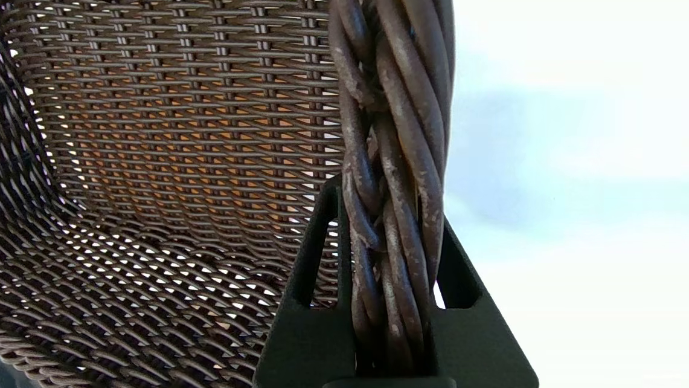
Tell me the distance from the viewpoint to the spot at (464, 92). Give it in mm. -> Its depth is about 314 millimeters.
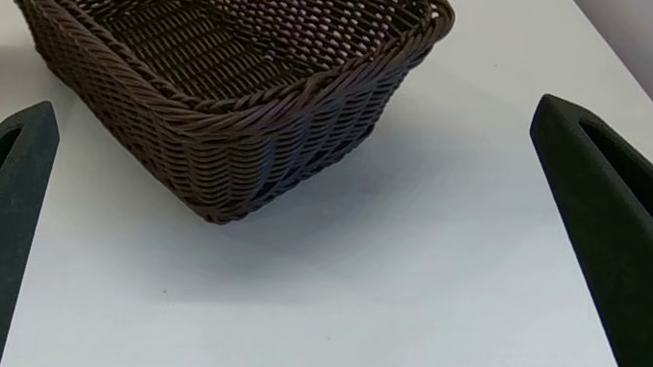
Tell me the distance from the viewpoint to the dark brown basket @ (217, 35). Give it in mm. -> Its depth is about 488 millimeters.
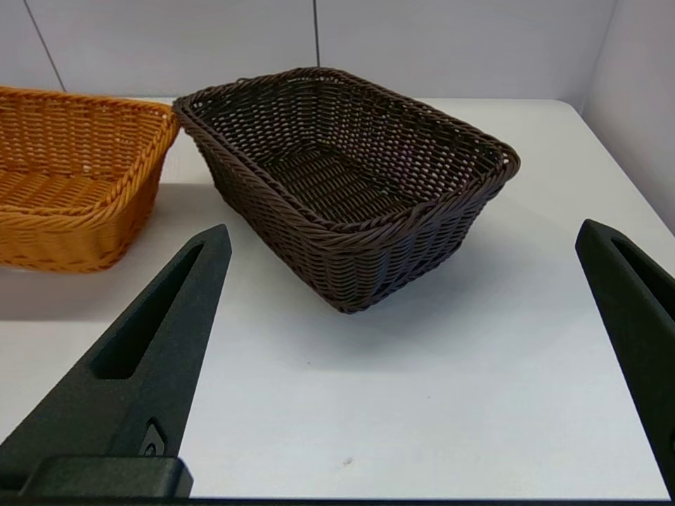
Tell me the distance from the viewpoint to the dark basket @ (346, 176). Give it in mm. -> Its depth is about 503 millimeters.
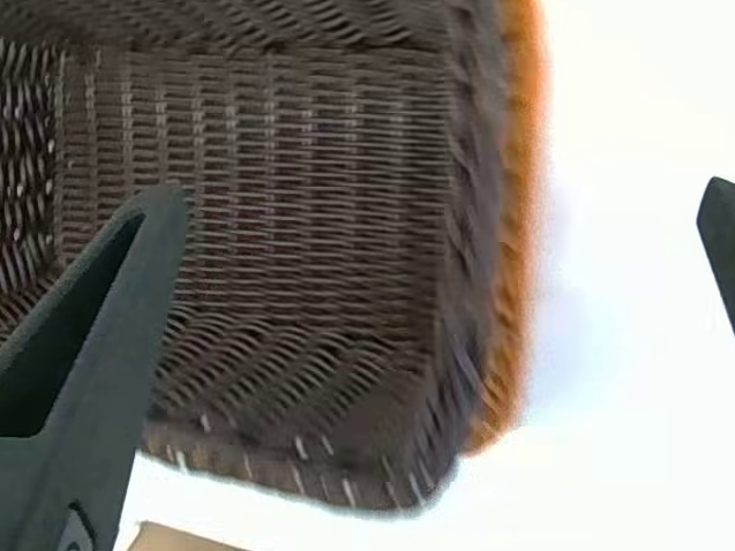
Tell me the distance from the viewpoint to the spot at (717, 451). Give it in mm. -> Its depth is about 351 millimeters.
